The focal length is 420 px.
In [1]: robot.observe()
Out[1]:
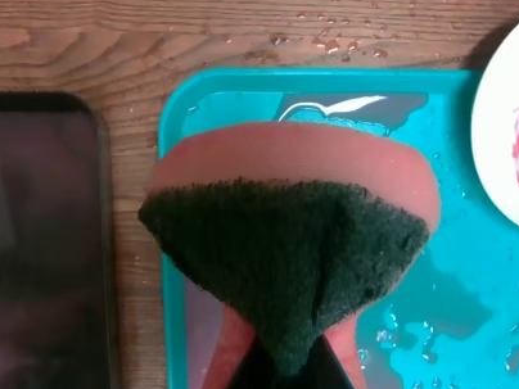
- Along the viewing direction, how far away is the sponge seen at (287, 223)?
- around 7.2 cm
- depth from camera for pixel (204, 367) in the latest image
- around 33.5 cm
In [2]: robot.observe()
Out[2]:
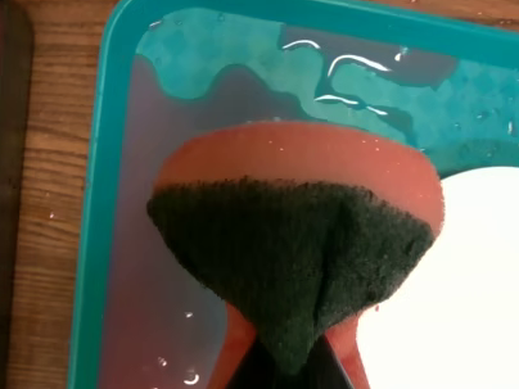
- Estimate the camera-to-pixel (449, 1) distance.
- around 24.9 cm
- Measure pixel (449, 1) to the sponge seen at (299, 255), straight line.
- around 24.4 cm
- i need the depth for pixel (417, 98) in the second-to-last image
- around 32.1 cm
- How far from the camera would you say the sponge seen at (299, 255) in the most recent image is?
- around 7.3 cm
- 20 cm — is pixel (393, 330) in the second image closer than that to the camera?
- nope
